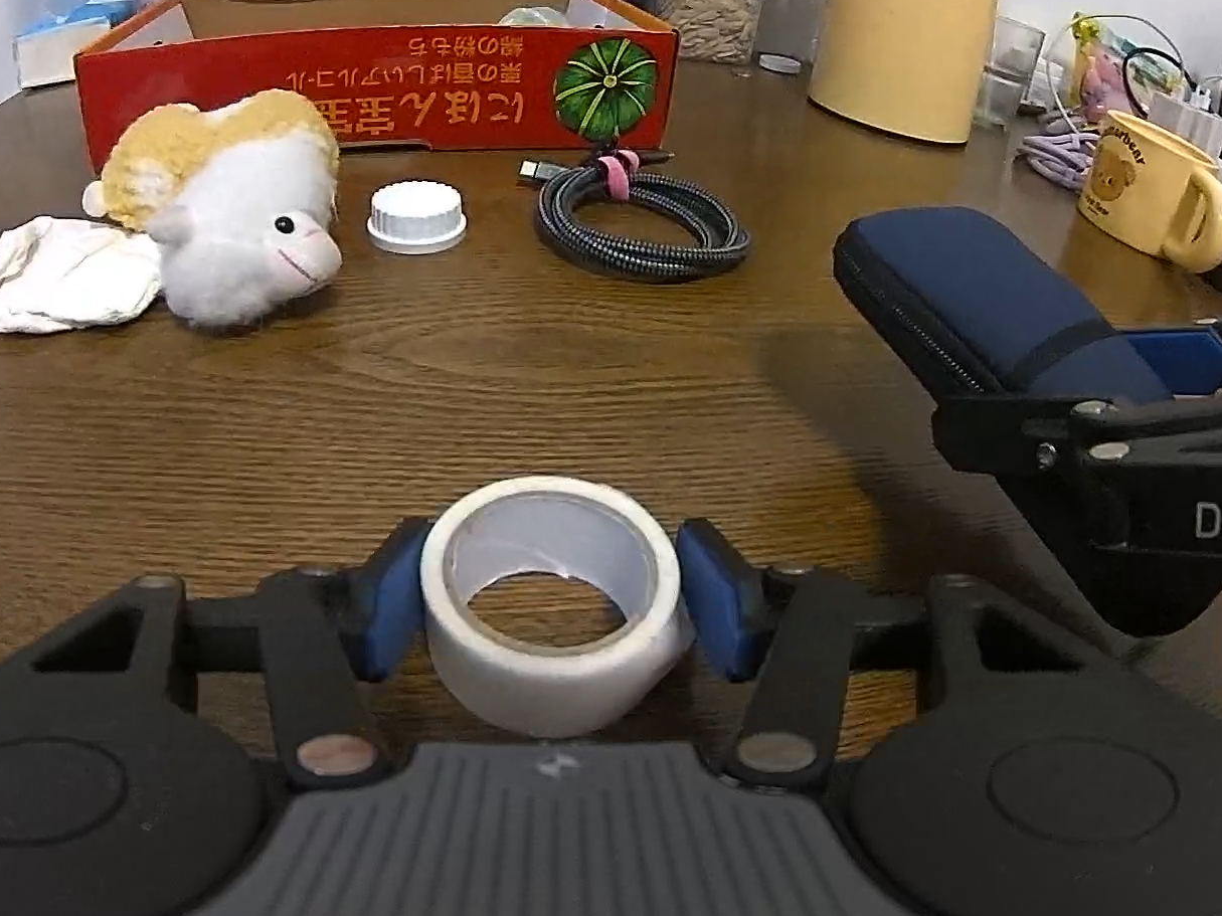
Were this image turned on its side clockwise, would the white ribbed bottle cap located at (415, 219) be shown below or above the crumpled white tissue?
below
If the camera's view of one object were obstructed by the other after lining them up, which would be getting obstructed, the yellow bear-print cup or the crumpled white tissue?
the yellow bear-print cup
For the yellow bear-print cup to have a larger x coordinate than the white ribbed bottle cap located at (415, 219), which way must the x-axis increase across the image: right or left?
right
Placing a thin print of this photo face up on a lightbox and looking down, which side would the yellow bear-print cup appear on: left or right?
right
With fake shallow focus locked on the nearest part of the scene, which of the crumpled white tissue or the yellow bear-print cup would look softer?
the yellow bear-print cup
